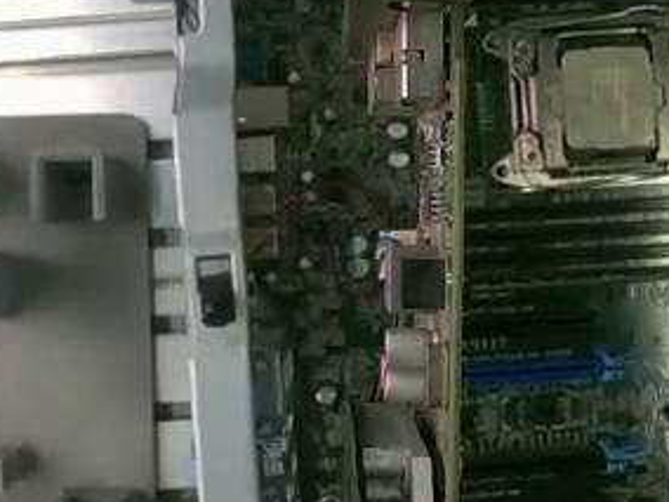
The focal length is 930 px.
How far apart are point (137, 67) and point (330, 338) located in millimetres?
152

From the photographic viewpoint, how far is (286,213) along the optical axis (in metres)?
0.41

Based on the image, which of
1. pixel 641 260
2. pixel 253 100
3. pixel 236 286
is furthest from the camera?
pixel 641 260

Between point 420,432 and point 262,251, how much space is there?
244 mm

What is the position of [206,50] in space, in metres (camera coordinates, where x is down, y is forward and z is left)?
(-0.058, 0.273, 0.037)

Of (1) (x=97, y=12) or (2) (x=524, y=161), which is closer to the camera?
(2) (x=524, y=161)

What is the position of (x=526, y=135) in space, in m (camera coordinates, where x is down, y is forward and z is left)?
(-0.050, 0.404, -0.084)

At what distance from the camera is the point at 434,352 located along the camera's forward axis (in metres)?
0.15

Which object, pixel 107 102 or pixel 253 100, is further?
pixel 107 102

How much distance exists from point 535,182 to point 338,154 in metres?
0.09

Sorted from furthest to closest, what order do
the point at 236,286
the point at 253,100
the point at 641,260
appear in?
the point at 641,260
the point at 253,100
the point at 236,286

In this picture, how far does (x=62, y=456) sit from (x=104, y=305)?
7.2 cm

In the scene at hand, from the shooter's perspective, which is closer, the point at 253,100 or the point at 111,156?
the point at 253,100

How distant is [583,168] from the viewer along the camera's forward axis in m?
0.40

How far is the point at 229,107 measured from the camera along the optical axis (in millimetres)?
258

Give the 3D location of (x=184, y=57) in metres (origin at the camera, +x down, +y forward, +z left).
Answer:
(-0.056, 0.273, 0.043)

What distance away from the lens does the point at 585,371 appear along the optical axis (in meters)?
0.40

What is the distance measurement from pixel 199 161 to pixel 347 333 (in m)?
0.17

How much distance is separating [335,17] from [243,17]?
40mm

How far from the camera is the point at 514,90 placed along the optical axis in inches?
15.88

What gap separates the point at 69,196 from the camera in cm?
40.9

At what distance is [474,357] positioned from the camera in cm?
40.6

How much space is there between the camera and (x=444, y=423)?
0.470 feet
